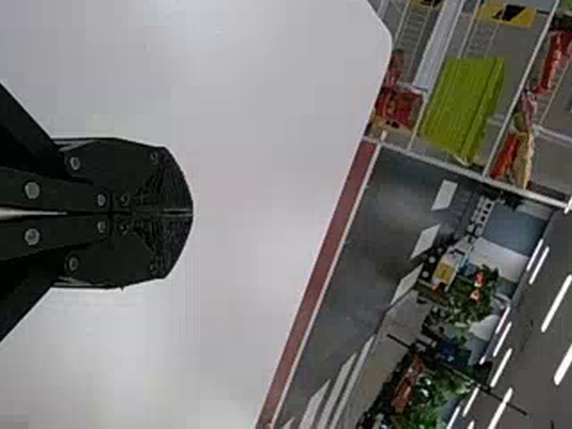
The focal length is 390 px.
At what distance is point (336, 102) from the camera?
457mm

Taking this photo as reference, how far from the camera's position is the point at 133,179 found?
16.1 cm

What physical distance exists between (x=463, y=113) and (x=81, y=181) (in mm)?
1342

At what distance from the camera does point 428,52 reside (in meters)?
1.54

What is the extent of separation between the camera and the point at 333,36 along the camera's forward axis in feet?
1.30

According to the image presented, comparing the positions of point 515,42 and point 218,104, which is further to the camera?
point 515,42

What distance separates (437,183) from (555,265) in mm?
4943

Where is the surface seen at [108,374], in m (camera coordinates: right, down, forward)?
(-0.143, 0.130, 0.327)

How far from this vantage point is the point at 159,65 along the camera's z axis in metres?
0.25

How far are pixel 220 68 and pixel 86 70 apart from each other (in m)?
0.10

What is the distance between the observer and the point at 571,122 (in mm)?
1630

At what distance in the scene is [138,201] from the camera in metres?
0.16

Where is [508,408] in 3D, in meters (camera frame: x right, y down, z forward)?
(3.849, 3.367, 6.332)

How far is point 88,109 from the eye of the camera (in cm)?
22.6

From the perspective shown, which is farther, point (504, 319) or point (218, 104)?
point (504, 319)

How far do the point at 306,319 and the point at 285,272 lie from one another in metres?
2.79

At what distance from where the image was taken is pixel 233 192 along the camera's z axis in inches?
14.31

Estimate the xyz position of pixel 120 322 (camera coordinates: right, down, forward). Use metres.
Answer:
(-0.129, 0.085, 0.316)

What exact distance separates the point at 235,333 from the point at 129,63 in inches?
13.45

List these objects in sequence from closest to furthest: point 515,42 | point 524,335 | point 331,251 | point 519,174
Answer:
point 519,174 < point 515,42 < point 331,251 < point 524,335

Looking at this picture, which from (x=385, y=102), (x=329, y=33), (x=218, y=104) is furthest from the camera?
(x=385, y=102)

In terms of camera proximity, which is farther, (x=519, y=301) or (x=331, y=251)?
(x=519, y=301)

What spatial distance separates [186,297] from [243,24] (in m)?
0.24
